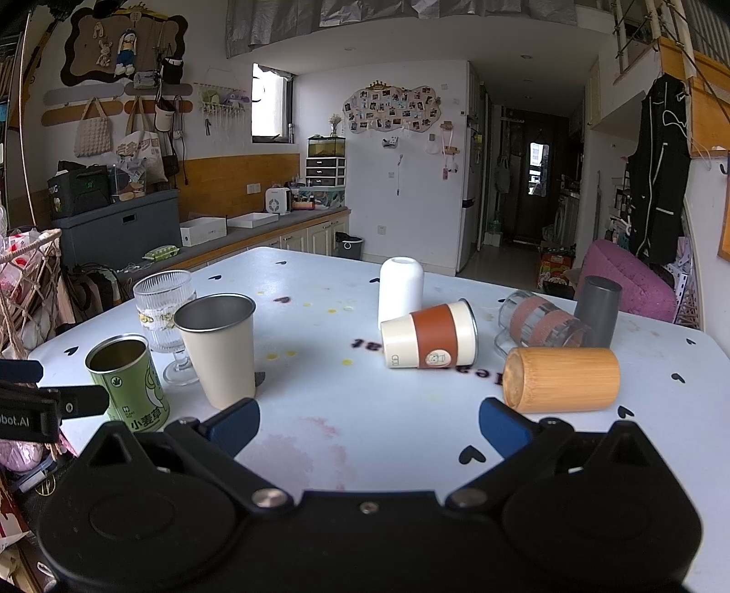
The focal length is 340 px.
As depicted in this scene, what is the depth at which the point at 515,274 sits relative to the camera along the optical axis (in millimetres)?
3024

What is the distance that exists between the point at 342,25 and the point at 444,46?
80.4 centimetres

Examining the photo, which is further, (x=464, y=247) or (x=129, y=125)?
(x=464, y=247)

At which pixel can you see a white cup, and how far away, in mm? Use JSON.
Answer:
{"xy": [401, 292], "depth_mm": 437}

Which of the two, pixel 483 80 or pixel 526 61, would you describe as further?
pixel 483 80

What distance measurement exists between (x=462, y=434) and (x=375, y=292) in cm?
35.5

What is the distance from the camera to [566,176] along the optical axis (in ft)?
12.075

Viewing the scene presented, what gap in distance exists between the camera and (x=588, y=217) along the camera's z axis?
2167mm

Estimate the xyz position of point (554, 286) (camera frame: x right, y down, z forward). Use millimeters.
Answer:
(1403, -87, 2239)

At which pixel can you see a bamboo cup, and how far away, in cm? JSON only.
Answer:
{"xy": [562, 379], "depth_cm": 27.4}

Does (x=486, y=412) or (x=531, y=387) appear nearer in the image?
(x=486, y=412)

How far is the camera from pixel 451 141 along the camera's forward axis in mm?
2511

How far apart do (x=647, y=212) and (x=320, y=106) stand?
287.9 cm

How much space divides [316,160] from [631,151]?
2.646 meters

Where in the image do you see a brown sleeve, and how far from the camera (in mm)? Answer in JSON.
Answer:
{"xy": [429, 336], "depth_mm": 356}

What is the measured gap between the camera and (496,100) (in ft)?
11.270

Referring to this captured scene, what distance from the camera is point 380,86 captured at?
256.7 cm

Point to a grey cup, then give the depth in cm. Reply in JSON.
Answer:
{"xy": [598, 309], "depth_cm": 36.2}

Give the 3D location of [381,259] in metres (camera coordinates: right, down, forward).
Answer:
(0.156, -0.348, 3.147)

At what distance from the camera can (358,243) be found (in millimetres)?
3021

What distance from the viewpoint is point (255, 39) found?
1.832 metres
